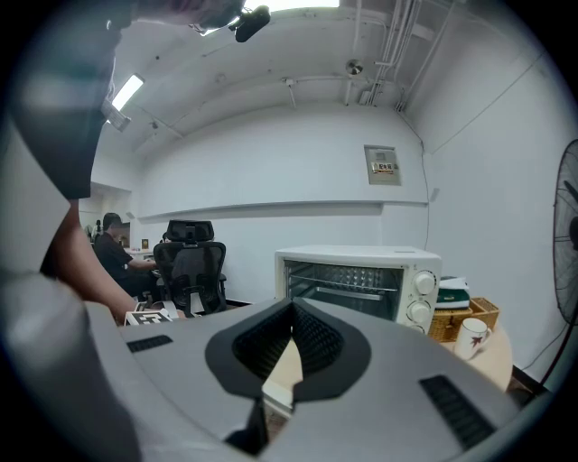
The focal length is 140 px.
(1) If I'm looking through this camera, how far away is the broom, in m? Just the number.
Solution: Broom not found
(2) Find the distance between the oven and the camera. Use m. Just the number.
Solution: 0.52
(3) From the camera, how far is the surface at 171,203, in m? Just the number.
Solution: 2.00
